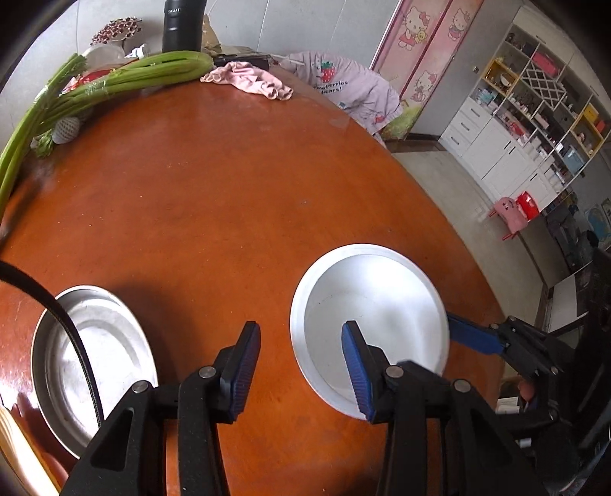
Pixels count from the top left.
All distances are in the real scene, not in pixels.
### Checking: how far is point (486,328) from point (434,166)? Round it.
approx 243 centimeters

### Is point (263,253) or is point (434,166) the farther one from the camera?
That's point (434,166).

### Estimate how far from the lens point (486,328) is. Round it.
About 12 centimeters.

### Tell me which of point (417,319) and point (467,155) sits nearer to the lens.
It looks like point (417,319) is nearer.

